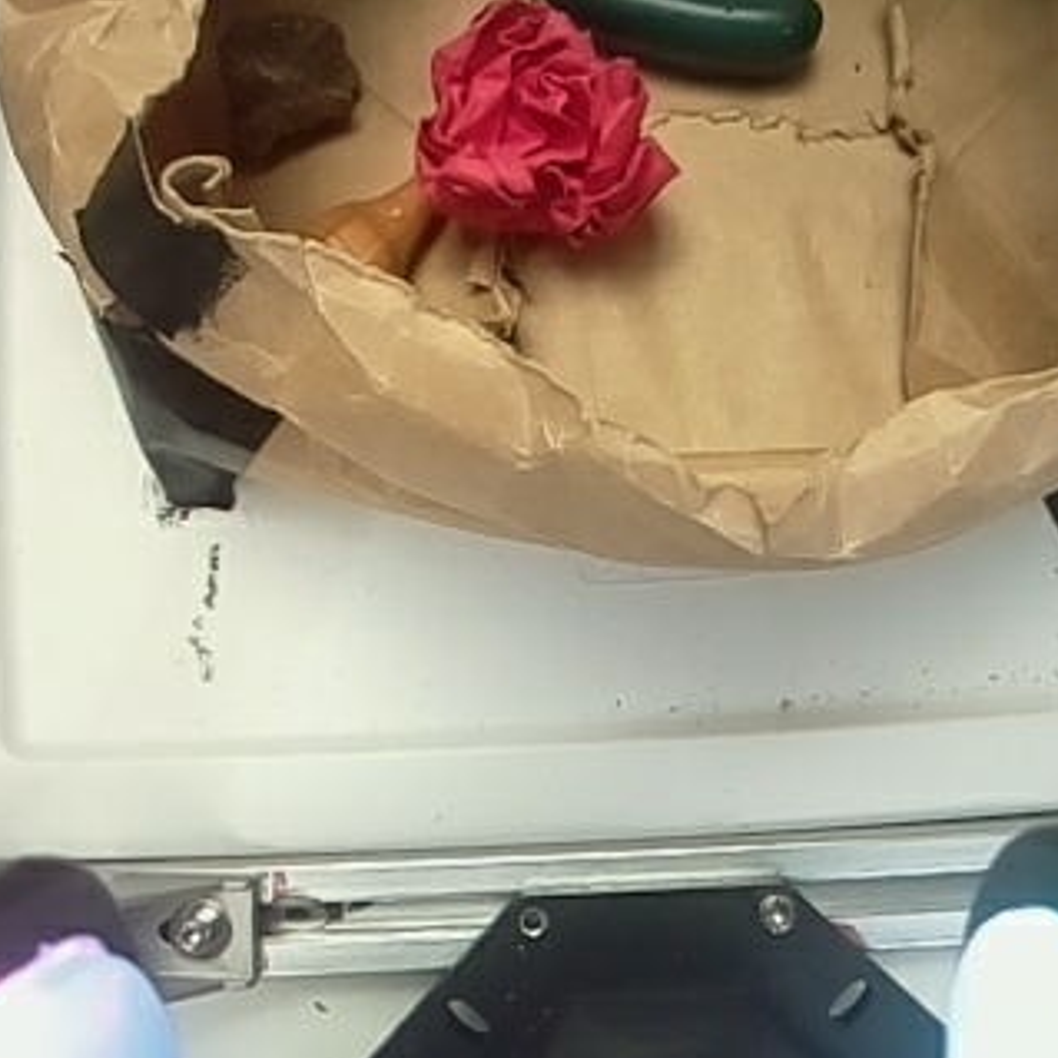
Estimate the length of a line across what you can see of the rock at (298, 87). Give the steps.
Actual size ≈ 3.7 cm
Endpoints: (226, 97), (361, 80)
Apparent size = √((361 - 226)² + (97 - 80)²) = 136 px
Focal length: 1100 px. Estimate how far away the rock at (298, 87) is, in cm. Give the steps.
Distance = focal length × actual size / apparent size = 1100 × 3.7 / 136 = 29.9 cm
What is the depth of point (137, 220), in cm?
16.8
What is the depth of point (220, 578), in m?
0.293
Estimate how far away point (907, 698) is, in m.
0.284
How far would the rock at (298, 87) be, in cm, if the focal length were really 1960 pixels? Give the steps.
Distance = focal length × actual size / apparent size = 1960 × 3.7 / 136 = 53.3 cm
